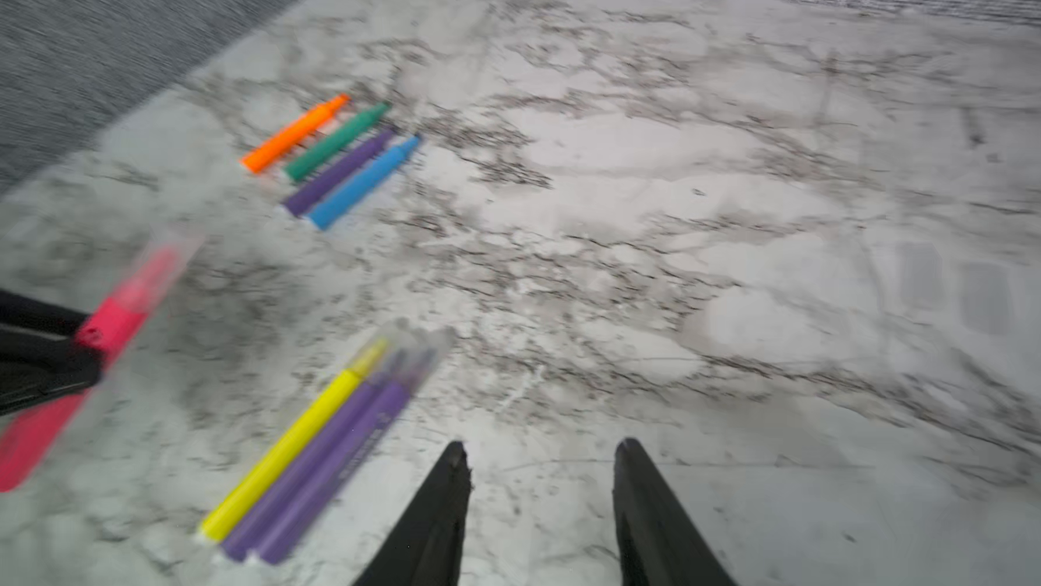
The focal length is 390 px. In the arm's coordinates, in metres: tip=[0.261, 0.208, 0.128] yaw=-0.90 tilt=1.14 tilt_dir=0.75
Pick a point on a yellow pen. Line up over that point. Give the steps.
Yellow pen: at (290, 445)
Where the gripper would land: (585, 522)
Offset right in the image ≈ -0.160 m
Offset up in the image ≈ 0.032 m
Image right, in the arm's axes = (cos(yaw), sin(yaw)) = (cos(-0.90), sin(-0.90)) = (0.622, -0.783)
Image up, in the arm's axes = (-sin(yaw), cos(yaw)) = (0.783, 0.622)
Move = offset right × image right + offset up × image up = -0.160 × (0.622, -0.783) + 0.032 × (0.783, 0.622) = (-0.074, 0.145) m
Goal = tip + move = (0.261, 0.208) + (-0.074, 0.145) = (0.187, 0.353) m
Distance to move = √((-0.074)² + 0.145²) = 0.163 m
Lined up already (within 0.02 m)? 0.163 ≥ 0.02, so no
